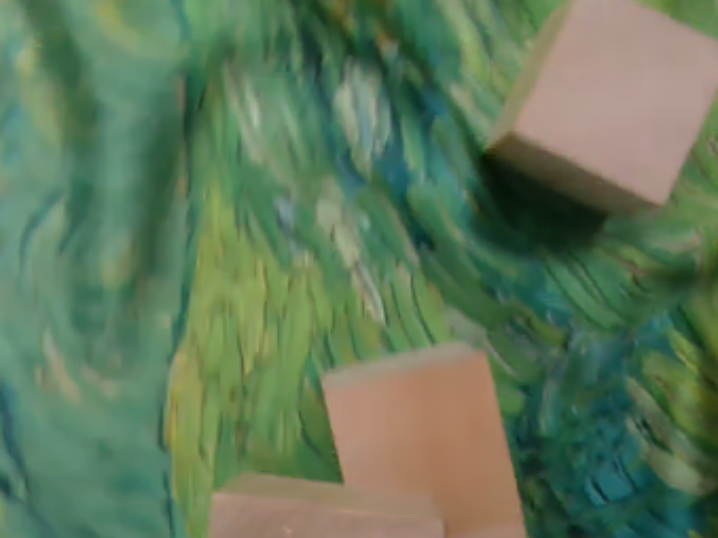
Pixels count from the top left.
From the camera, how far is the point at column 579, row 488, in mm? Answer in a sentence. The estimated depth of the point at column 579, row 488 from the camera is 386 mm.
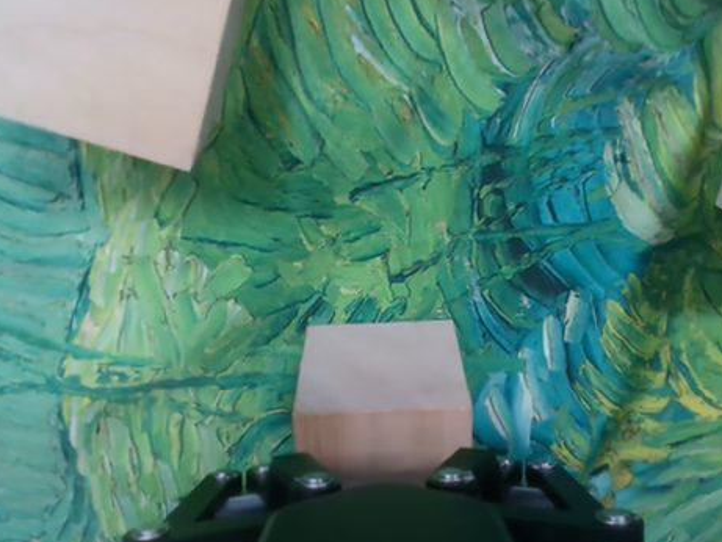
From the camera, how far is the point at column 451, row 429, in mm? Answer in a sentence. The estimated depth of the point at column 451, row 429 from the camera is 210 mm.
